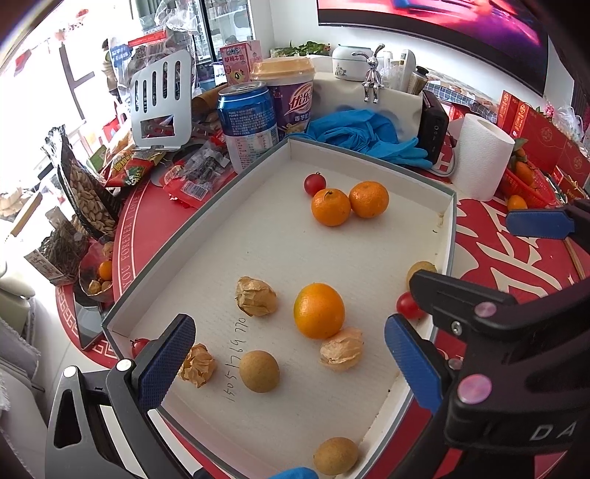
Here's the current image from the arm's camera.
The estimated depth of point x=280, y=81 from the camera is 20.5cm.
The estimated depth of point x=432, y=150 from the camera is 24.7cm.
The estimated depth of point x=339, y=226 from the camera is 20.8cm.
